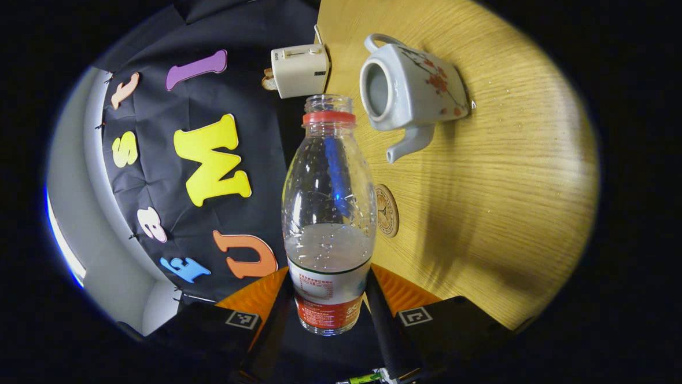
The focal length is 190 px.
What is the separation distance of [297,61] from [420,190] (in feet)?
1.390

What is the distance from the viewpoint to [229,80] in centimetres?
48.8

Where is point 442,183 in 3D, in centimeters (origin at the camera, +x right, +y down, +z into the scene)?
(10.1, -1.0, 16.5)

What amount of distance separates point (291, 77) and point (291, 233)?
17.38 inches

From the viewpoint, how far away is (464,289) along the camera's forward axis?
135 millimetres

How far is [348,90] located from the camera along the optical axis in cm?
35.0

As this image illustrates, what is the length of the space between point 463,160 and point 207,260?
1028mm

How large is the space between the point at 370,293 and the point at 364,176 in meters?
0.090

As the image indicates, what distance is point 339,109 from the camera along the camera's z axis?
0.092 m

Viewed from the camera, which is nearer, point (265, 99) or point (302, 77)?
point (302, 77)

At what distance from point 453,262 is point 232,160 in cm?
67.8

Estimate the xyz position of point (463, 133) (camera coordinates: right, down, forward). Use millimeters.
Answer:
(103, -55, 124)

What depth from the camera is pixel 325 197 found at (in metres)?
0.089

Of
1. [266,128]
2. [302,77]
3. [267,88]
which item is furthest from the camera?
[266,128]

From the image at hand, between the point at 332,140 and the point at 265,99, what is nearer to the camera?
the point at 332,140

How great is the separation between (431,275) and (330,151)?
213mm

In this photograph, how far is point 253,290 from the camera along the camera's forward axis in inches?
3.59

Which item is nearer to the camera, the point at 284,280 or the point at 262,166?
the point at 284,280

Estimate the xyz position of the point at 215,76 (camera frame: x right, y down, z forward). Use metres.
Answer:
(-0.489, -0.524, 0.467)

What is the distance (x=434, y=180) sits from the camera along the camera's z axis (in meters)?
0.176

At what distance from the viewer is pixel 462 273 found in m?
0.140

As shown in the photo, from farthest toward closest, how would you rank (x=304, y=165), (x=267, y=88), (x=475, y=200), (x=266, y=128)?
(x=266, y=128) → (x=267, y=88) → (x=475, y=200) → (x=304, y=165)

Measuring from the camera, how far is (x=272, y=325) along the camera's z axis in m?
0.062
